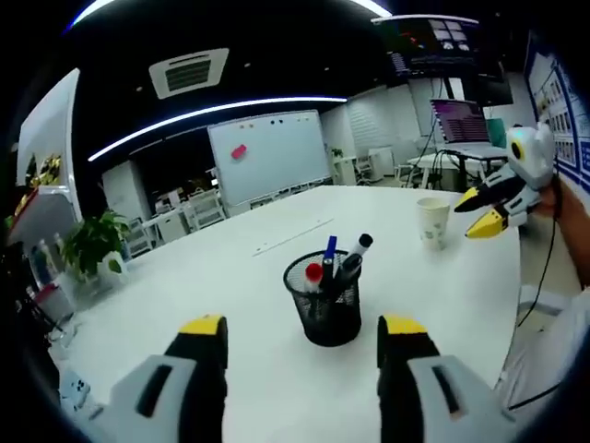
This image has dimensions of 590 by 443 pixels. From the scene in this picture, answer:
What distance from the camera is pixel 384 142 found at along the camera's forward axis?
455.3 cm

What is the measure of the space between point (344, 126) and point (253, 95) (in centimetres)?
303.5

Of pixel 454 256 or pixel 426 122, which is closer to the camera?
pixel 454 256

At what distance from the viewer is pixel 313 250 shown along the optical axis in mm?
475

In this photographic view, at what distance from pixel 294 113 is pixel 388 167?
3817 mm

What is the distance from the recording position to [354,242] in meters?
0.46

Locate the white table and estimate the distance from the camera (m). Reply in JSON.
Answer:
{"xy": [230, 277], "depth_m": 0.439}

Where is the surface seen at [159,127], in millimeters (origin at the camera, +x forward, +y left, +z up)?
(3204, 3374, 2276)

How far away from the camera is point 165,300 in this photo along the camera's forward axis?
380 millimetres

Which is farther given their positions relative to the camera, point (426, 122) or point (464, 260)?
point (426, 122)

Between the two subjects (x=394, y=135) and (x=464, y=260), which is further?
(x=394, y=135)

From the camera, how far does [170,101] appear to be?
226.9 cm

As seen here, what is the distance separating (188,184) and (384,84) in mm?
6141

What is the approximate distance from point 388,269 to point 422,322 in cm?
13.8

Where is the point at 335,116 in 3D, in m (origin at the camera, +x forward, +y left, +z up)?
(5.443, -1.033, 3.431)

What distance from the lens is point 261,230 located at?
0.72 metres

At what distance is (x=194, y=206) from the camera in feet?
9.50

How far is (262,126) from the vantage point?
1261 mm
